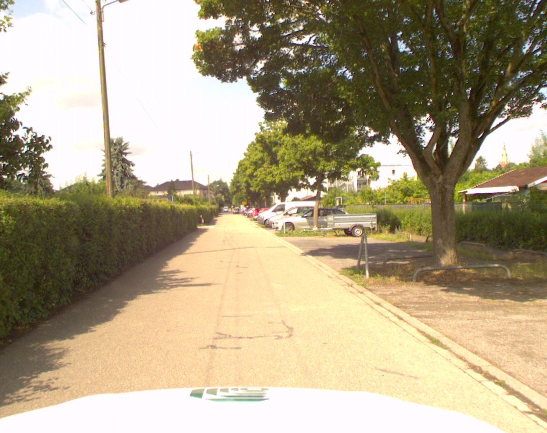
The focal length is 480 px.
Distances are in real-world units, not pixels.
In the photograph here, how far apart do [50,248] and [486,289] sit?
23.4 ft

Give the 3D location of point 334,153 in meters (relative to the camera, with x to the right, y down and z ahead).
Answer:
(3.21, -3.51, 27.63)

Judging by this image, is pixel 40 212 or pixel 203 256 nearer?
pixel 40 212

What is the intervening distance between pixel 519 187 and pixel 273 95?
11.5 meters

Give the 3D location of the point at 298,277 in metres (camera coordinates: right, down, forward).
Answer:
(0.46, 1.26, 10.32)

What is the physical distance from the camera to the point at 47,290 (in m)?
6.81

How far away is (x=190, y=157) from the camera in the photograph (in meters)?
49.7

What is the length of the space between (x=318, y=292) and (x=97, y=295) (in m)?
3.81

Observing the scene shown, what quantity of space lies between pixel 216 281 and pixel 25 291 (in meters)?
4.21

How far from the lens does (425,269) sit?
10.8m

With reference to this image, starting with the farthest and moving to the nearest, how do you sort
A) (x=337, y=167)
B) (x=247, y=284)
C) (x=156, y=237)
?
(x=337, y=167)
(x=156, y=237)
(x=247, y=284)

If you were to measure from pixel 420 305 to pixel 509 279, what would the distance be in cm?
311

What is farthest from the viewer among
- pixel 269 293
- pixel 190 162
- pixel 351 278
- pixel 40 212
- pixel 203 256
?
pixel 190 162

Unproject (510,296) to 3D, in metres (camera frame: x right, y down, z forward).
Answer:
(3.70, 1.25, 8.20)

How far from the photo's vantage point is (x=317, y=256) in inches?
572

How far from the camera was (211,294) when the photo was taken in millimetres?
8266

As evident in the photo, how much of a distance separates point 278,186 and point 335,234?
1559 cm

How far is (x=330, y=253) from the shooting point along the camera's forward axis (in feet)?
50.6

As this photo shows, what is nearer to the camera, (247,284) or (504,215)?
(247,284)

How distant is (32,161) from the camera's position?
7.45 metres

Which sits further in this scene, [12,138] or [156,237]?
[156,237]

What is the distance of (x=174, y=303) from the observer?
750 cm

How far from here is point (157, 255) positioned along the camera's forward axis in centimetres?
1487
